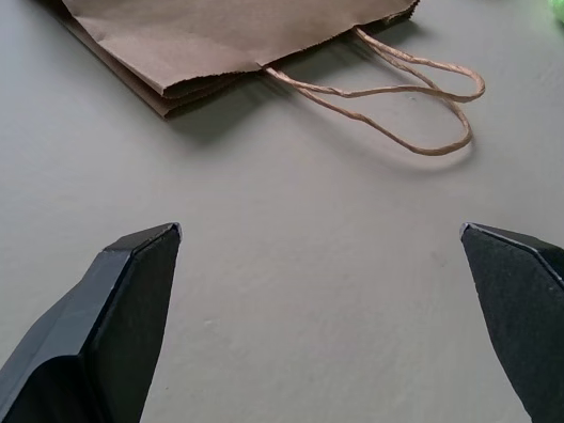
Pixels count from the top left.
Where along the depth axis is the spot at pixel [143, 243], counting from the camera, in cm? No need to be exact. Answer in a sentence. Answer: The distance from the camera to the spot at pixel [143, 243] is 8 cm.
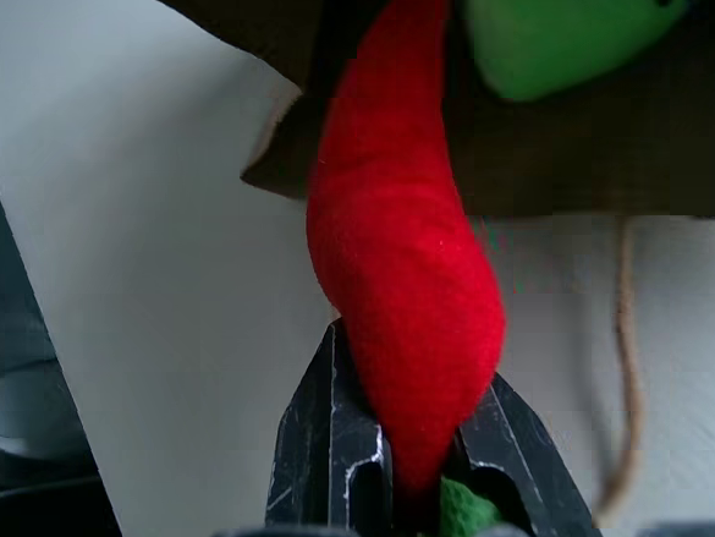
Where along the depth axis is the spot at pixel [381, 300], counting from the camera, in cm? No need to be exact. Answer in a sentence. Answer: The distance from the camera to the spot at pixel [381, 300] is 7 cm.
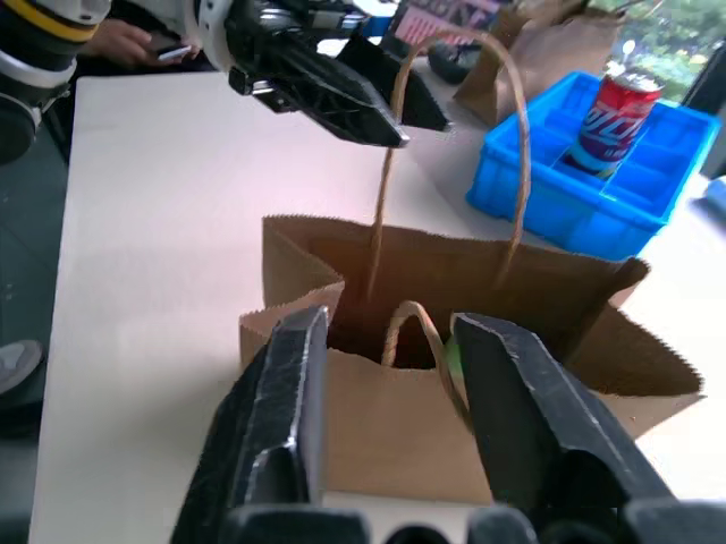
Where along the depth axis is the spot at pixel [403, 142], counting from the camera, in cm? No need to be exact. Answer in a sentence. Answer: The distance from the camera to the spot at pixel [403, 142] is 19 cm.
